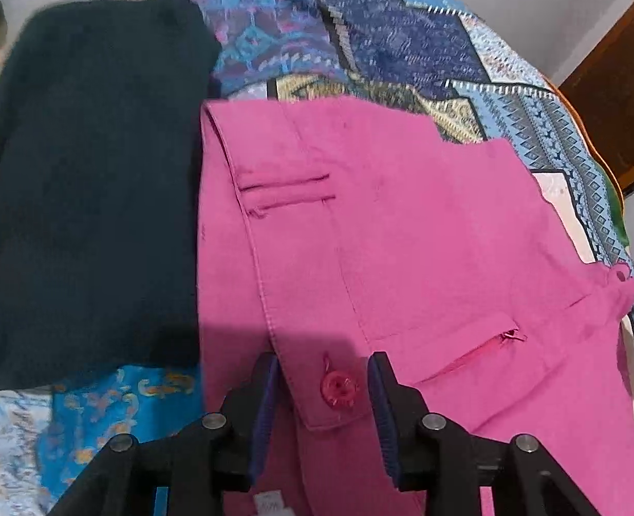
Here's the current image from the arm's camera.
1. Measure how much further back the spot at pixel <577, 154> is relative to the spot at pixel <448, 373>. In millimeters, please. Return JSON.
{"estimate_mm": 150}
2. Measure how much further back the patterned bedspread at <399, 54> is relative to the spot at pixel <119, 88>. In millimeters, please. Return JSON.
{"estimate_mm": 193}
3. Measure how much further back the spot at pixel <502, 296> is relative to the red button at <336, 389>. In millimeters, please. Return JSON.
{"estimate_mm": 60}
